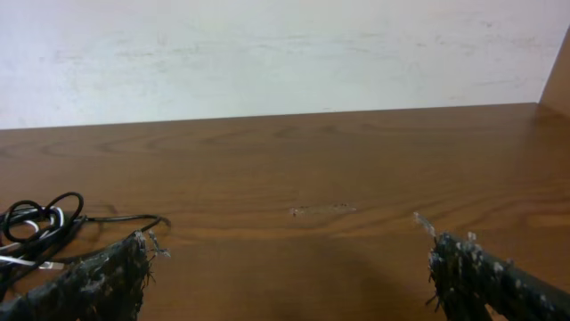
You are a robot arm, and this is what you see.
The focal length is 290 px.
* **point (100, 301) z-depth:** 0.076 meters.
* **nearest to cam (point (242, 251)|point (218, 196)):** Point (242, 251).
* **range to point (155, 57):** 0.553 meters.
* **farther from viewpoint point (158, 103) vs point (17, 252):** Point (158, 103).
